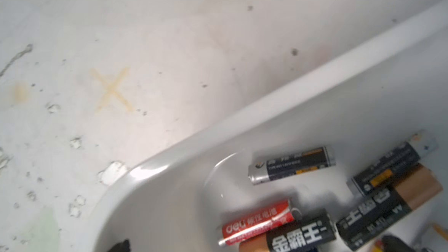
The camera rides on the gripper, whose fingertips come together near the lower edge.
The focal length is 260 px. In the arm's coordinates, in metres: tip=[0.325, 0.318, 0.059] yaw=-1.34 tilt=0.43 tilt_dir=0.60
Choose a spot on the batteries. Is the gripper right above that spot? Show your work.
Batteries: pixel (285, 243)
Spot straight below the gripper: (263, 197)
Offset right in the picture ~ 0.011 m
Offset up in the picture ~ -0.017 m
Picture right, in the arm's axes = (cos(yaw), sin(yaw)) = (cos(-1.34), sin(-1.34)) = (0.229, -0.973)
Picture up, in the arm's axes = (-sin(yaw), cos(yaw)) = (0.973, 0.229)
Move = offset right * picture right + offset up * picture up = 0.011 * (0.229, -0.973) + (-0.017) * (0.973, 0.229) = (-0.014, -0.015) m
Target = tip + move = (0.325, 0.318) + (-0.014, -0.015) = (0.311, 0.303) m
Distance to move = sqrt((-0.014)**2 + (-0.015)**2) = 0.021 m
Lined up (within 0.02 m)? 0.021 >= 0.02, so no
